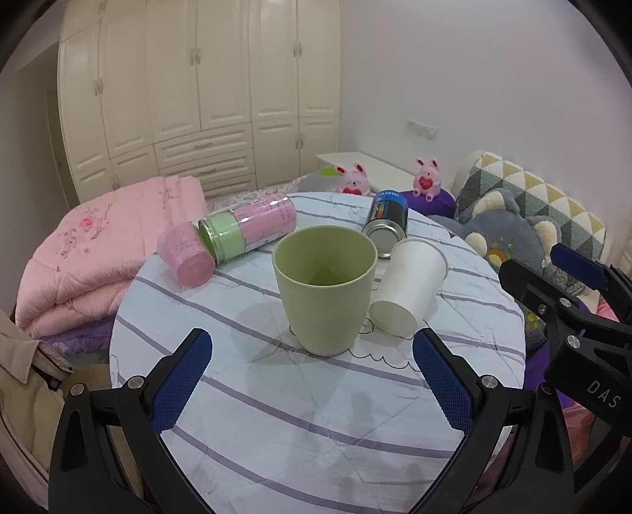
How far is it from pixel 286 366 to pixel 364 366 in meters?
0.073

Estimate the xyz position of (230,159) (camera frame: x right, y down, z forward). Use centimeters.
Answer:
(-64.1, -80.9, 176.1)

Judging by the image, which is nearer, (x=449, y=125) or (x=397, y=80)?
(x=449, y=125)

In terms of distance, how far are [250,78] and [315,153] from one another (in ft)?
2.938

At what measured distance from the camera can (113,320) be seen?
2.030 feet

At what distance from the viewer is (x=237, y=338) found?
0.232 m

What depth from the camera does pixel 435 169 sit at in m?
0.806

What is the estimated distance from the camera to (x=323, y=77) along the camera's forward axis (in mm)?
1631

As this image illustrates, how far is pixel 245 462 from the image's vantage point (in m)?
0.134

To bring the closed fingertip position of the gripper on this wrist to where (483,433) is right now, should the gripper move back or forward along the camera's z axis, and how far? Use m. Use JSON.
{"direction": "back", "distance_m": 0.090}

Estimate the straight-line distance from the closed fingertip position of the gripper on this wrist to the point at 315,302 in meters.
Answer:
0.032

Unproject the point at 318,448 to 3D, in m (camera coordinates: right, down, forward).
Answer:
(0.006, 0.144, 0.147)

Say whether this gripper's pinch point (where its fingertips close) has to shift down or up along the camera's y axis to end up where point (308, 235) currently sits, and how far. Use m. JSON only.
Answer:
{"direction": "up", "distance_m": 0.056}

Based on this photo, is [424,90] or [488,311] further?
[424,90]

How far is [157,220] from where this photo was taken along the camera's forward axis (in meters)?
0.820

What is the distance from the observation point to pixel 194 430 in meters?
0.150

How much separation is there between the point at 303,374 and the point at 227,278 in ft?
0.535

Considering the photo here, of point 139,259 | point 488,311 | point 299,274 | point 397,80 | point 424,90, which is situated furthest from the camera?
point 397,80

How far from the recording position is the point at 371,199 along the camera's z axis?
490 millimetres

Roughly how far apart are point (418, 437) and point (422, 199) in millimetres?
857

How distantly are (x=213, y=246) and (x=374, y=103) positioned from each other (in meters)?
1.719

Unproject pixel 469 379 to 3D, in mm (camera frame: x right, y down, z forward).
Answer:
(56, 42, 65)

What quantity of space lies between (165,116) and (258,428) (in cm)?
195.9

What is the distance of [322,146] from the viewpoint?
6.637 feet

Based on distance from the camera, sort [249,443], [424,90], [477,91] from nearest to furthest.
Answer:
[249,443] → [477,91] → [424,90]

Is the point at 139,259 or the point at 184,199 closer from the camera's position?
the point at 139,259

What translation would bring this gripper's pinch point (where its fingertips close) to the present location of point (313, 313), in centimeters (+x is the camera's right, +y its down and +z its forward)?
(0.2, 0.2, 4.0)
